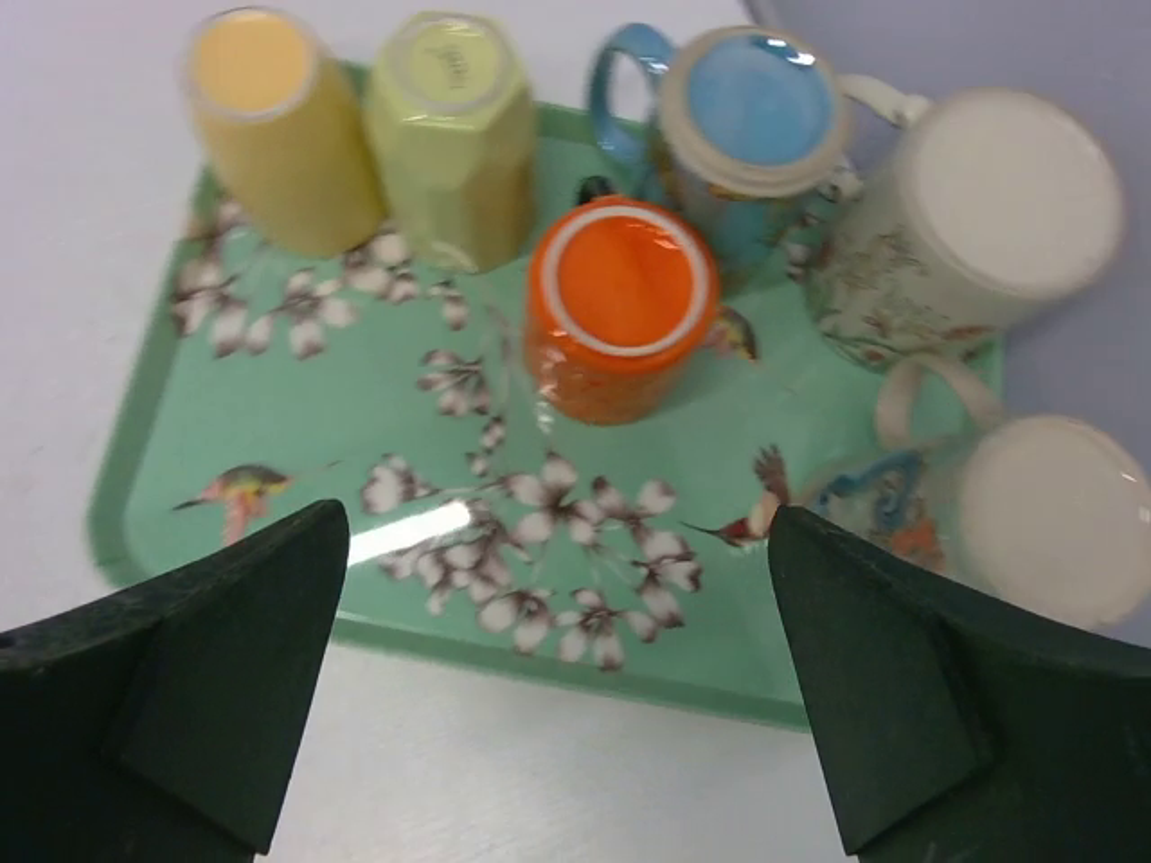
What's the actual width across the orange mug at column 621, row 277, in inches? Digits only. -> 3.1
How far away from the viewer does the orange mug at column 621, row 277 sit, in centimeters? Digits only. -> 30.3
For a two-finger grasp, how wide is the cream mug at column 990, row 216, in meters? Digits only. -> 0.096
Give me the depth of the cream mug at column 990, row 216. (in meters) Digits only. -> 0.294
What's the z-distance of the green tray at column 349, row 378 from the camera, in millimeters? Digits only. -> 372
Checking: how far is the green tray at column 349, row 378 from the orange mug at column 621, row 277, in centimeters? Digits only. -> 15.9
